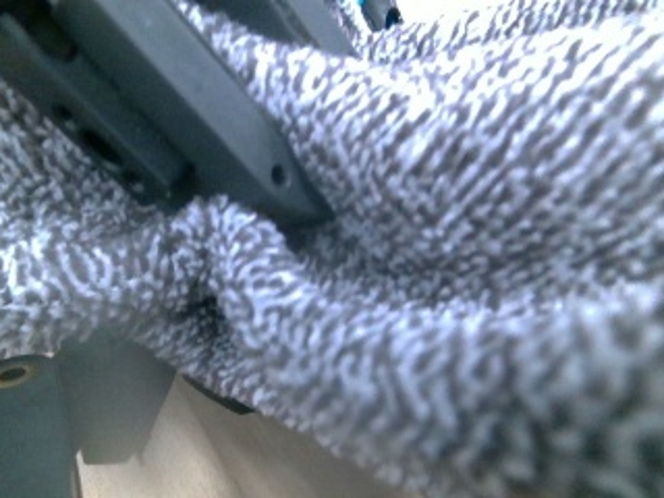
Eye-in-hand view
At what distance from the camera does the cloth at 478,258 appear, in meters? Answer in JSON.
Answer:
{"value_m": 0.053}
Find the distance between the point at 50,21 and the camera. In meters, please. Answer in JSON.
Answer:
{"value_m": 0.041}
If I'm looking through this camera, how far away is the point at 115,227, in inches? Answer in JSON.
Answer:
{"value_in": 2.3}
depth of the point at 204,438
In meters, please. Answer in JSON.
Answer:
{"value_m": 0.092}
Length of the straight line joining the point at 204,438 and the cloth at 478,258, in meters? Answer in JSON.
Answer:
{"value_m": 0.069}
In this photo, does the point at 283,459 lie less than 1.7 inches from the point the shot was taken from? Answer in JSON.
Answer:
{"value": false}
